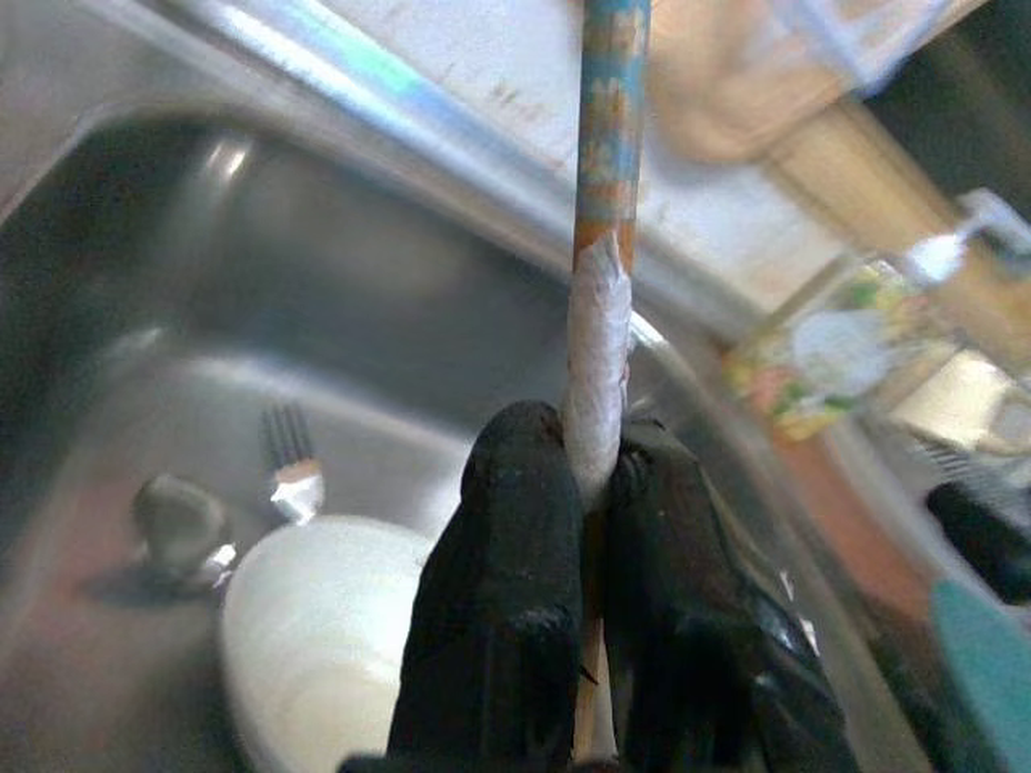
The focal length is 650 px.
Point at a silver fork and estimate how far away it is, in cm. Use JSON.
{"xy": [298, 483], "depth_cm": 35.1}
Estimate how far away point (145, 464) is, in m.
0.303
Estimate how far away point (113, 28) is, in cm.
27.9
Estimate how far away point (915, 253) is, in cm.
41.0
